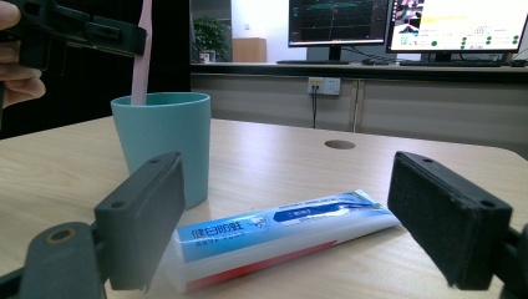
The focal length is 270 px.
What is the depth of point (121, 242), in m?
0.064
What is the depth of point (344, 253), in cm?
19.7
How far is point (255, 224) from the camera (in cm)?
17.6
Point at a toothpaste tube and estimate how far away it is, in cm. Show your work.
Pixel: (222, 248)
Endpoints: (269, 209), (285, 261)
Size in the image = √((285 - 269)² + (261 - 209)²) = 54 px
Real size ≈ 3.5 cm
Distance = focal length × real size / size in the image = 270 × 3.5 / 54 = 17.5 cm
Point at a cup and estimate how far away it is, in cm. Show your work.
Pixel: (162, 127)
Endpoints: (122, 150), (208, 150)
Size in the image = 208 - 122 = 86 px
Real size ≈ 7.2 cm
Distance = focal length × real size / size in the image = 270 × 7.2 / 86 = 22.6 cm
